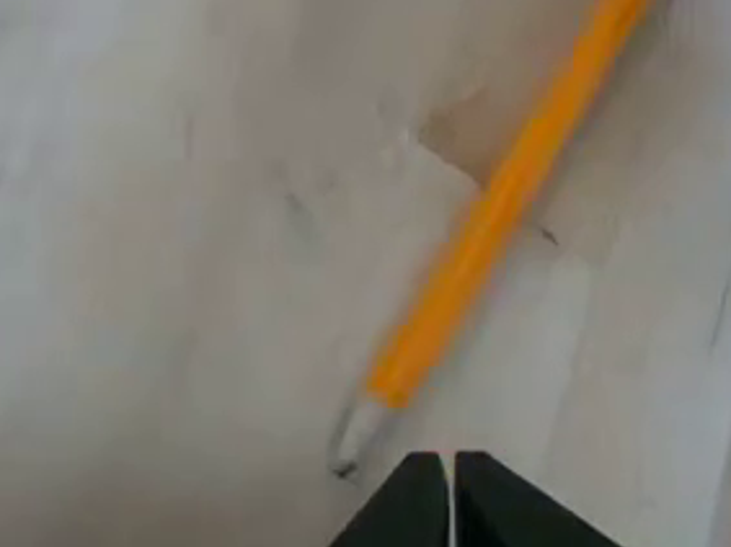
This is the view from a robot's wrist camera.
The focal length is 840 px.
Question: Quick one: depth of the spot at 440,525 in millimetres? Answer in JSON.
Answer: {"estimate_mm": 81}

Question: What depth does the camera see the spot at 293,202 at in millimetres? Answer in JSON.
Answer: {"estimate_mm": 124}

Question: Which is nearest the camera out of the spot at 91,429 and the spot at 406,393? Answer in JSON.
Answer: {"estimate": "spot at 91,429"}

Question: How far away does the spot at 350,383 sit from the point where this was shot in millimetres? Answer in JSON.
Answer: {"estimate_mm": 124}

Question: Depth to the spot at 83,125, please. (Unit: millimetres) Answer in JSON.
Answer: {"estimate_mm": 109}

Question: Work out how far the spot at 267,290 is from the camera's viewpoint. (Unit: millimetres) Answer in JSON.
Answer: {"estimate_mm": 120}

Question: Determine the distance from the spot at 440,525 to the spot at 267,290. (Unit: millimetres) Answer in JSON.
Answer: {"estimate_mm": 50}

